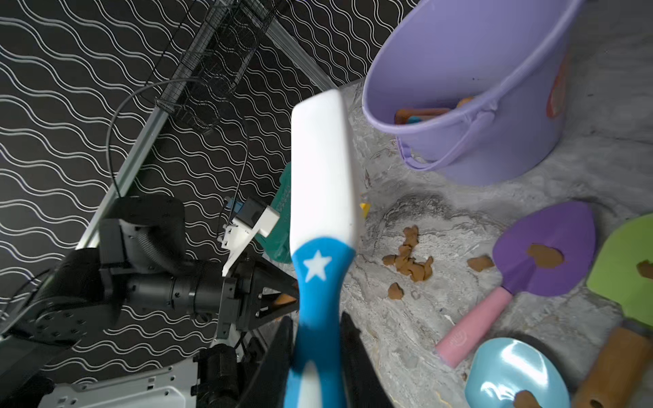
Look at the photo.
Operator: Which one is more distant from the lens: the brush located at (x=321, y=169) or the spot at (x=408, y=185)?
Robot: The spot at (x=408, y=185)
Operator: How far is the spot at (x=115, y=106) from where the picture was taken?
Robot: 19.7 inches
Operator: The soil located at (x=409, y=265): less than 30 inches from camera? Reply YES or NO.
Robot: YES
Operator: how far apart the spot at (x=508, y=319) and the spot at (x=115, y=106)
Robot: 30.4 inches
